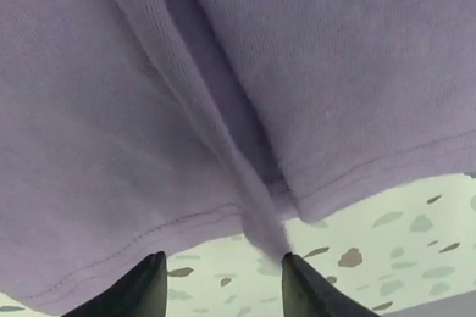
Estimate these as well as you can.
can u tell if the purple cloth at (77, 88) is left or right of gripper
Tell me briefly.

Left, no doubt.

How far ahead along the tool axis is the purple cloth from the TCP, in mm? Tell me briefly.

14 millimetres more.

